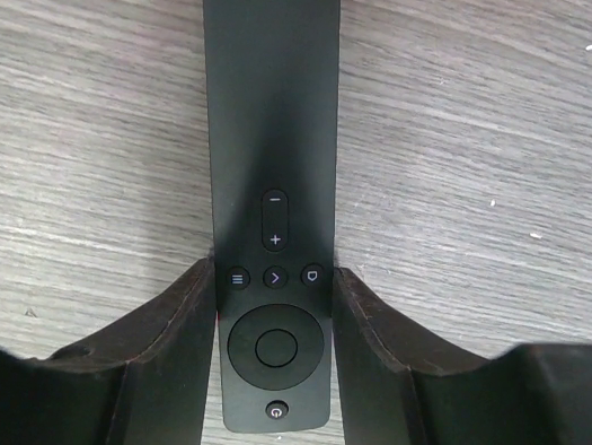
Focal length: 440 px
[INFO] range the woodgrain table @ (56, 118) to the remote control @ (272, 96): 67 millimeters
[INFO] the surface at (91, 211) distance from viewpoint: 140 millimeters
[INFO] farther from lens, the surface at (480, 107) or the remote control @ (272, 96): The surface at (480, 107)
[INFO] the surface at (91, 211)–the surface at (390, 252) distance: 101 millimeters
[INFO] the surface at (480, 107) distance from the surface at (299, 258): 77 millimeters
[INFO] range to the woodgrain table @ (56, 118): 131 millimeters
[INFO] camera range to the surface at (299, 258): 136 millimeters
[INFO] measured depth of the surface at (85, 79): 129 millimeters
